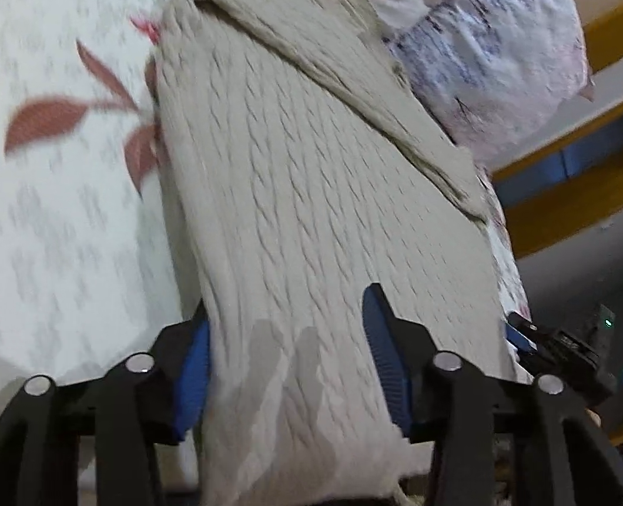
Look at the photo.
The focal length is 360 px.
- front-most of the spot at (423, 231), the spot at (525, 115): The spot at (423, 231).
- viewer distance to the spot at (351, 0): 33.6 cm.
- viewer distance to the spot at (81, 247): 9.5 cm.
- extra camera distance the spot at (414, 3) compared to the spot at (176, 242): 25.3 cm.
- the spot at (171, 302) observed depth: 11.6 cm.
- dist the spot at (351, 0) to the spot at (81, 247): 39.1 cm.
